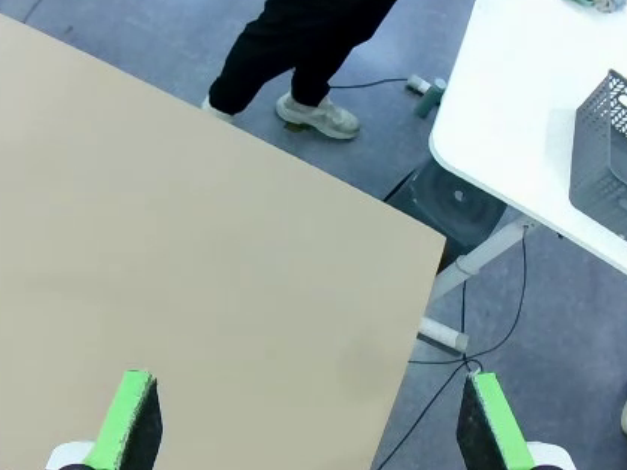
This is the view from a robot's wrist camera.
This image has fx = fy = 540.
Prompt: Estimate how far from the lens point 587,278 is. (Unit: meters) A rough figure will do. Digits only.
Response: 2.0

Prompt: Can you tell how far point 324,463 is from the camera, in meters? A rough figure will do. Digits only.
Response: 0.6

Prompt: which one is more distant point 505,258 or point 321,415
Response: point 505,258

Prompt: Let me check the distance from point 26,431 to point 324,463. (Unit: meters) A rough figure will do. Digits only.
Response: 0.4

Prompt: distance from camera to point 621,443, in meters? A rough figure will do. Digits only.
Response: 1.7

